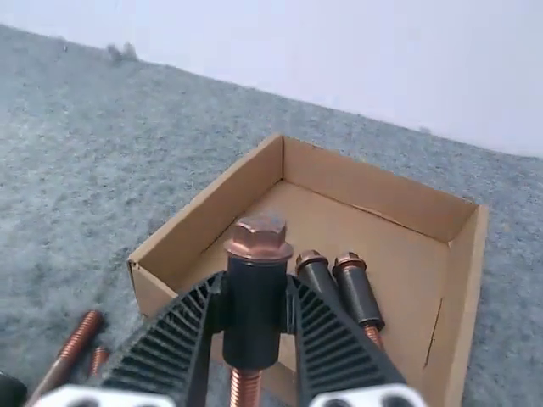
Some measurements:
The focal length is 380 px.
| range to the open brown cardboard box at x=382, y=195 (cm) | 26.8 |
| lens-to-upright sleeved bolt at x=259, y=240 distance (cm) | 11.0 |
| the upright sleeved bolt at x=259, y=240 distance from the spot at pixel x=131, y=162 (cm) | 23.1 |
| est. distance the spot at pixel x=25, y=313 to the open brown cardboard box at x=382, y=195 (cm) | 22.5 |
